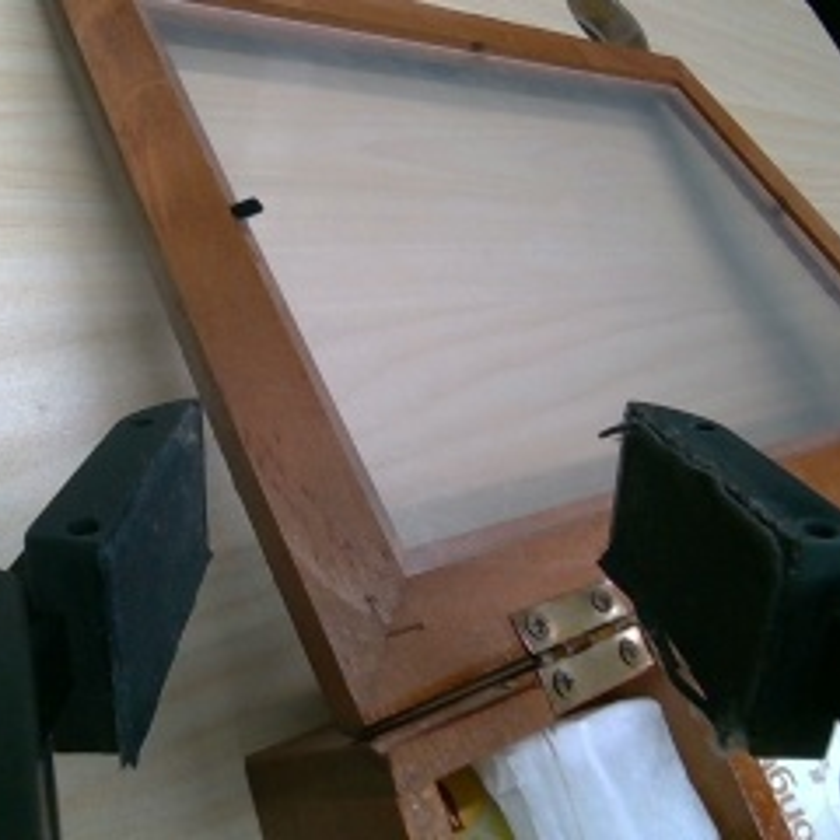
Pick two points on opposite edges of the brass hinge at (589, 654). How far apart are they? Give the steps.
Actual span ≈ 1.6 cm
Opposite edges: (563, 596), (606, 691)
Apparent span = √((606 − 563)² + (691 − 596)²) = 104 px
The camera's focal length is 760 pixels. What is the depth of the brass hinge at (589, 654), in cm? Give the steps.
Distance from the camera = focal length × actual span / apparent span = 760 × 1.6 / 104 = 11.7 cm
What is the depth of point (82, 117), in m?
0.180
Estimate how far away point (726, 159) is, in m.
0.288
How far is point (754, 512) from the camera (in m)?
0.074
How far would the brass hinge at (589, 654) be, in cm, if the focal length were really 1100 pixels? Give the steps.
Distance from the camera = focal length × actual span / apparent span = 1100 × 1.6 / 104 = 16.9 cm
